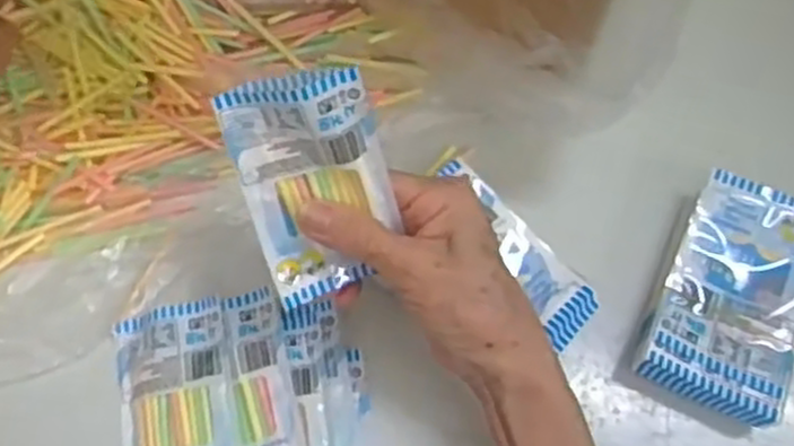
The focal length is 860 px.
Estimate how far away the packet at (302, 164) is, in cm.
37.7
